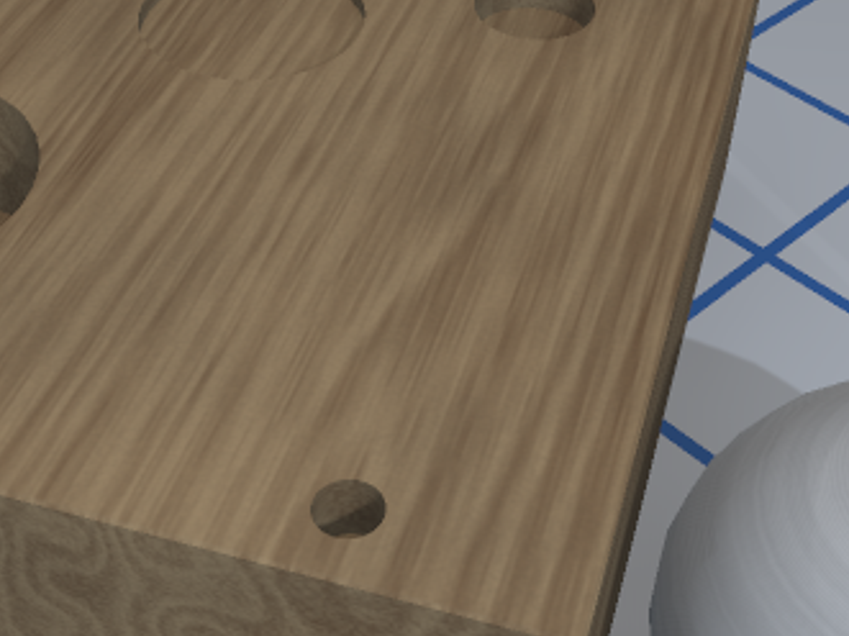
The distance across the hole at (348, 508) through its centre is 0.9 cm.
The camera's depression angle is 45 deg.
